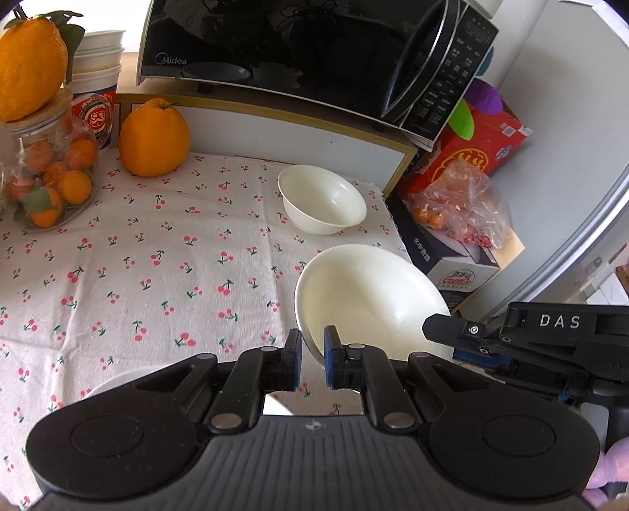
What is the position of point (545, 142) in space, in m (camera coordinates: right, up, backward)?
(0.603, 0.322, -0.521)

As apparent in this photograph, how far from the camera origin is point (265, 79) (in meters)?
0.303

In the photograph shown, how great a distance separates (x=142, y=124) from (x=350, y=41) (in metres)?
0.268

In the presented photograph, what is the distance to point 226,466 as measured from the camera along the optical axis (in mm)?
44

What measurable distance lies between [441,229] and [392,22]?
0.447 meters

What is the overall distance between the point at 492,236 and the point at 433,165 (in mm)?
213

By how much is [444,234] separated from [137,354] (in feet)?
2.127

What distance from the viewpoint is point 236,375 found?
8.0 centimetres

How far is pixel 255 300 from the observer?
272mm

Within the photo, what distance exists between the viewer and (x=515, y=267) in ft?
2.104

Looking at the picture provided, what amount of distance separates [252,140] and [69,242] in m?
0.297

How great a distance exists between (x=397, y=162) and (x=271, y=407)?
474 mm

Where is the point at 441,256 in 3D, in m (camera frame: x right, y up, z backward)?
(0.276, 0.023, -0.583)

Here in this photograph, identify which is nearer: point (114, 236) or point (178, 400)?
point (178, 400)

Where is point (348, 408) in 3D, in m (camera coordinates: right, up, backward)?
(0.032, -0.123, -0.234)

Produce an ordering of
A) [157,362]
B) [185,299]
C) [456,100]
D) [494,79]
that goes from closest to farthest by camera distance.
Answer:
[157,362]
[185,299]
[456,100]
[494,79]

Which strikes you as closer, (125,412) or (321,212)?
(125,412)

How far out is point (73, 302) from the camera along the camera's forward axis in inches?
7.56

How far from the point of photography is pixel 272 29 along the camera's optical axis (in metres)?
0.253

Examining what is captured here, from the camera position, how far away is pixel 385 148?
1.560 ft

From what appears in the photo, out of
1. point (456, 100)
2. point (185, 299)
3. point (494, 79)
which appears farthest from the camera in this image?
point (494, 79)

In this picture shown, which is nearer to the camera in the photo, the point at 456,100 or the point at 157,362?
the point at 157,362

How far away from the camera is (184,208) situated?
0.308 m
